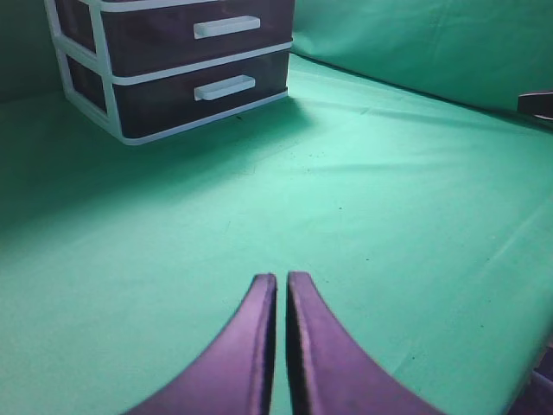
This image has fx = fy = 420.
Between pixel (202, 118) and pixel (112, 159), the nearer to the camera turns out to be pixel (112, 159).
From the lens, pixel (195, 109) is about 675 mm away.
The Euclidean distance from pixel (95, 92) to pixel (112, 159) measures 126 mm.
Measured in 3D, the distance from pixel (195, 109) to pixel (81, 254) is 312 mm.
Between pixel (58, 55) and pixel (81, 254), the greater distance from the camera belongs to pixel (58, 55).
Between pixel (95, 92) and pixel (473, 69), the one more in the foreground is pixel (95, 92).
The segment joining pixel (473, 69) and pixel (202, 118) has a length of 481 mm.
